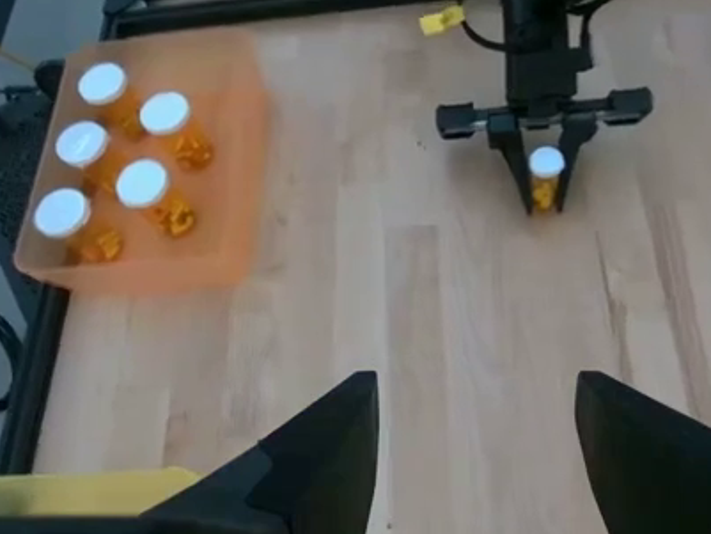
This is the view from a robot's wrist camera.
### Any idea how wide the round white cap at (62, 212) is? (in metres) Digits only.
0.047

